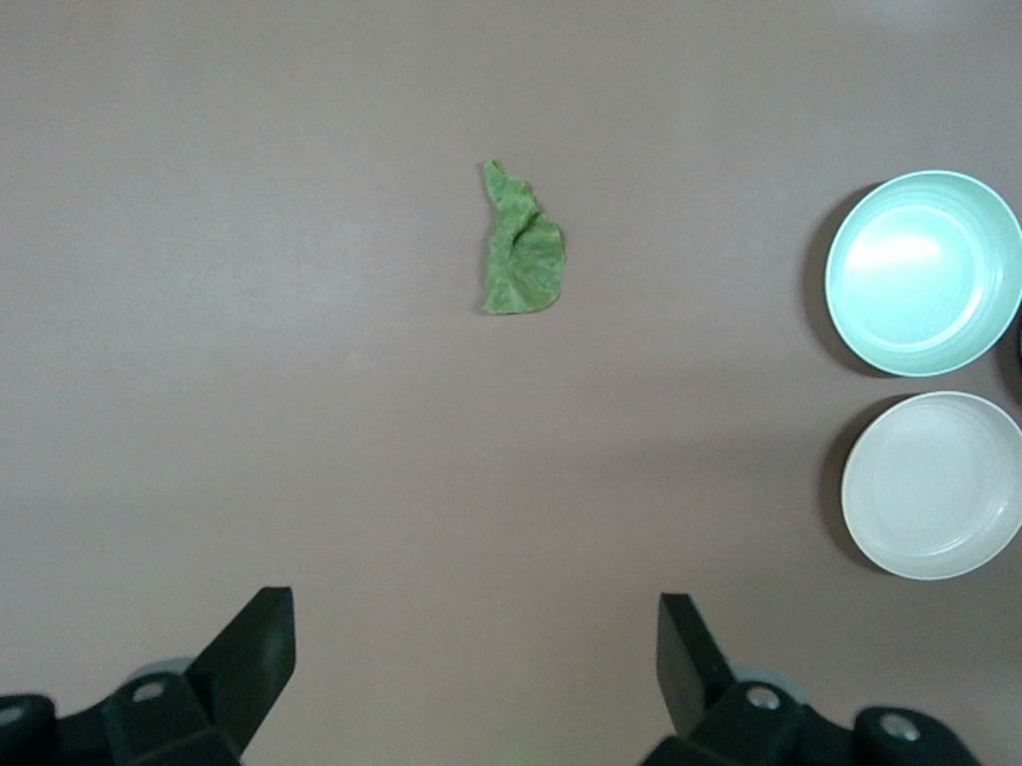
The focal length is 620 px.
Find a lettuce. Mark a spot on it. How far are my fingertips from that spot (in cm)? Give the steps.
Where the fingertips would meet: at (477, 623), depth: about 16.4 cm
Lettuce: at (522, 243), depth: about 60.4 cm
Forward = object depth - fingertip depth = 60.4 - 16.4 = 44.0 cm
Right of the fingertips: about 1.7 cm
Down from the fingertips: about -20.5 cm
Total distance = sqrt(forward^2 + right^2 + down^2) = sqrt(44.0^2 + 1.7^2 + (-20.5)^2) = 48.6 cm
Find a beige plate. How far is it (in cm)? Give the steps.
Location: (930, 484)
Edge pixels: (930, 393), (930, 580)
Size in pixels = 580 - 393 = 187 px
Actual size: about 19.7 cm
Distance = focal length * actual size / size in pixels = 620 * 19.7 / 187 = 65.3 cm
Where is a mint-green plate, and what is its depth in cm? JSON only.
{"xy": [925, 272], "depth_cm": 61.4}
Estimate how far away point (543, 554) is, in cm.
65.3
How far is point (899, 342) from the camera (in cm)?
62.1
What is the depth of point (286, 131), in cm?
59.6
